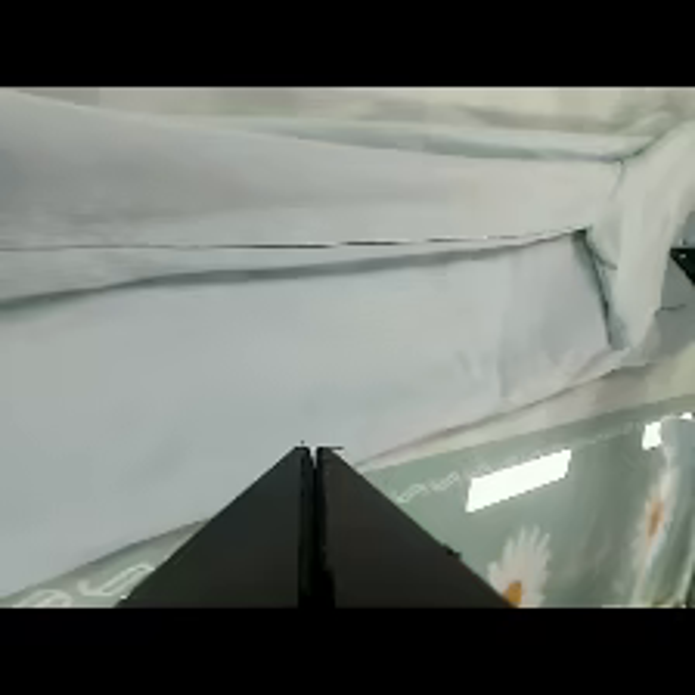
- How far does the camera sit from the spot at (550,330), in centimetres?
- 46.4 cm.
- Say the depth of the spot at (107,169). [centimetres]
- 22.1 cm.
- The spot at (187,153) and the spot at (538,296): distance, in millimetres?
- 266 mm.
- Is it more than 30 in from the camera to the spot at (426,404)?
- No.
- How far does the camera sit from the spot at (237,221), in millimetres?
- 261 mm.
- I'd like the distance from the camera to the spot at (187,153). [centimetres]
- 24.0 cm.
